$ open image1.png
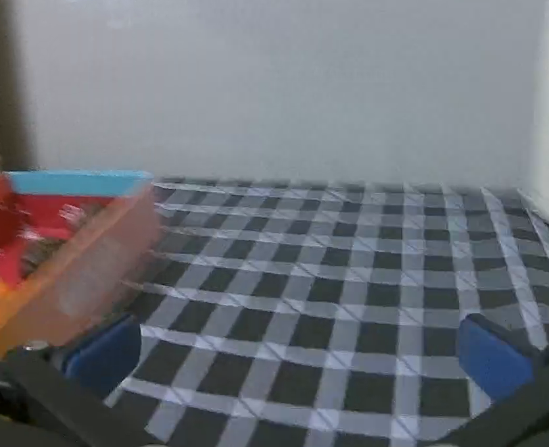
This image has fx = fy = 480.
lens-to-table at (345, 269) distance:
35.0 centimetres.
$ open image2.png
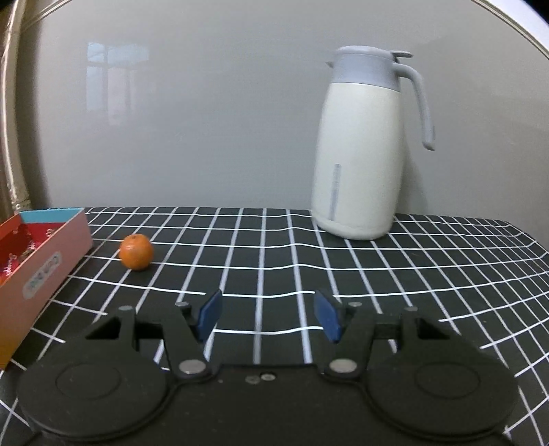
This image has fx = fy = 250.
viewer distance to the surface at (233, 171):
44.0 centimetres.
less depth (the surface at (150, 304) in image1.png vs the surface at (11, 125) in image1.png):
The surface at (150, 304) in image1.png.
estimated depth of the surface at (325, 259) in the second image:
30.0 centimetres.
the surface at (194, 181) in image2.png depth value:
44.8 centimetres.
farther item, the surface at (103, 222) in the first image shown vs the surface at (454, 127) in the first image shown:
The surface at (454, 127) in the first image shown.
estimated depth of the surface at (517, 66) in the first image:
43.3 centimetres.
